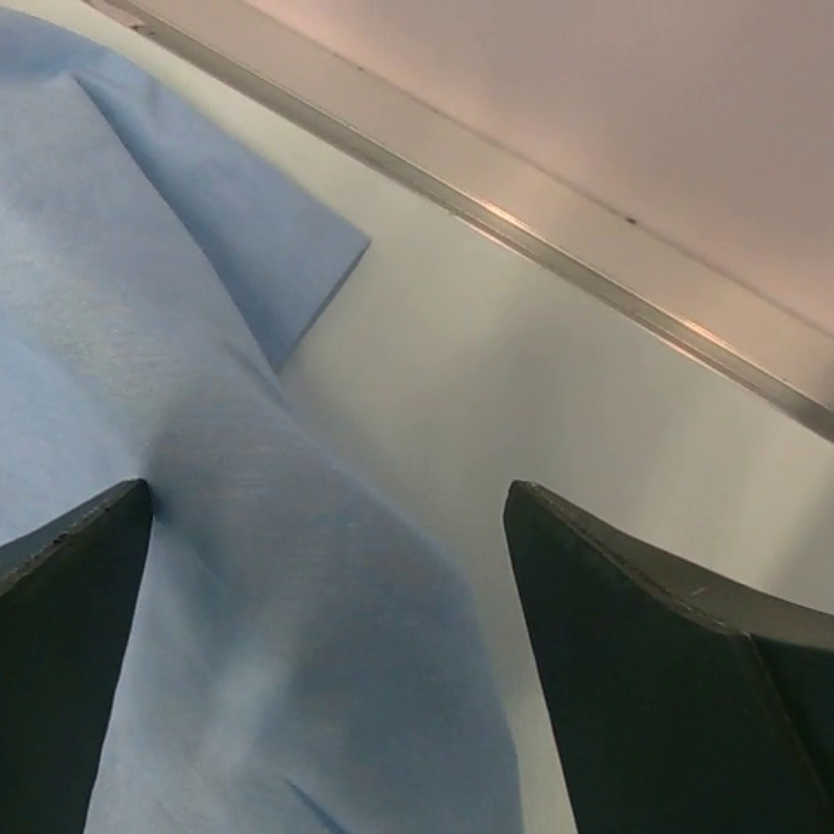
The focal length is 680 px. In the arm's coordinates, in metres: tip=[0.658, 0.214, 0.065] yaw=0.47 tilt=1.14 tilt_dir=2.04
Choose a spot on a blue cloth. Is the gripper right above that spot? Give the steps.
Blue cloth: pixel (42, 291)
Where the gripper would land: (325, 498)
Offset right in the image ≈ -0.065 m
Offset up in the image ≈ 0.048 m
Image right, in the arm's axes = (cos(yaw), sin(yaw)) = (cos(0.47), sin(0.47)) = (0.892, 0.453)
Image up, in the arm's axes = (-sin(yaw), cos(yaw)) = (-0.453, 0.892)
Move = offset right × image right + offset up × image up = -0.065 × (0.892, 0.453) + 0.048 × (-0.453, 0.892) = (-0.080, 0.013) m
New position = tip + move = (0.658, 0.214) + (-0.080, 0.013) = (0.578, 0.227) m
Length of the move = √((-0.080)² + 0.013²) = 0.081 m
Lined up (within 0.02 m)? 0.081 ≥ 0.02, so no
